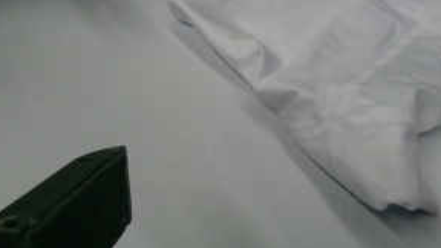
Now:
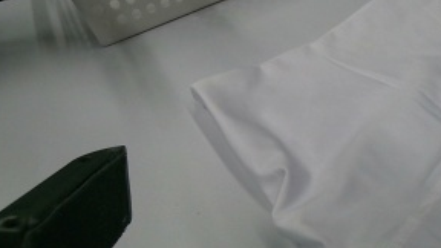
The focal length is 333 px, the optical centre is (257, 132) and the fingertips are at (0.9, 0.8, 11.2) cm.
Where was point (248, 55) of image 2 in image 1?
out of view
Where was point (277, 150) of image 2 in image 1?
[252, 40]
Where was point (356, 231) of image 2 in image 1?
[322, 82]
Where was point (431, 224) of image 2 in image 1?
[382, 73]
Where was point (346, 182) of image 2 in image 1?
[313, 57]
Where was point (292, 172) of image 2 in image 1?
[266, 53]
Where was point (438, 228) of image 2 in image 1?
[387, 75]
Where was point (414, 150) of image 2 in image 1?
[367, 33]
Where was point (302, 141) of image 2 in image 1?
[273, 38]
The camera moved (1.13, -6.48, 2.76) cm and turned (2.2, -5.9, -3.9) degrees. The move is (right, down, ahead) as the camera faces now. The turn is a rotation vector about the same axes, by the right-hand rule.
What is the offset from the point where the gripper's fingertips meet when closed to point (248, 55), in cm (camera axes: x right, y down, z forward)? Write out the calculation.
Same point in image 1: out of view, so can't triangulate
Depth by eye ≈ 29.0 cm
Right of the camera = (x - centre x) · depth / focal length = (248 - 257) · 29.0 / 333 = -0.8 cm
Down from the camera = (y - centre y) · depth / focal length = (55 - 132) · 29.0 / 333 = -6.7 cm
Offset = (right, down, depth) - fingertips = (-0.8, -6.7, 29.0) - (0.9, 0.8, 11.2) = (-1.7, -7.5, 17.8) cm
If I closed now, would that point be between the fingertips? no
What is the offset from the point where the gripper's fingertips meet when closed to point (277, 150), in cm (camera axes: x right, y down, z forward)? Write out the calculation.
Same point in image 1: (252, 40)
Lens distortion: small
With the camera's turn undone = (252, 40) rotated by (-2.2, 5.9, 3.9) degrees = (292, 54)
Shift in y = 54 - 150 = -96 px
Pixels from centre = 54 - 132 = -78 px
Depth = (focal length · move down - pixels from centre · move ahead) / shift = (333 · (-6.48) - (-78) · 2.76) / (-96) = (-2157.84 - (-215.28)) / (-96) = -1942.56 / (-96) = 20.2 cm
Right of the camera = (x - centre x) · depth / focal length = (277 - 257) · 20.2 / 333 = 1.2 cm
Down from the camera = (y - centre y) · depth / focal length = (150 - 132) · 20.2 / 333 = 1.1 cm
Offset = (right, down, depth) - fingertips = (1.2, 1.1, 20.2) - (0.9, 0.8, 11.2) = (0.3, 0.3, 9.0) cm
If I closed now, would that point be between the fingertips? no
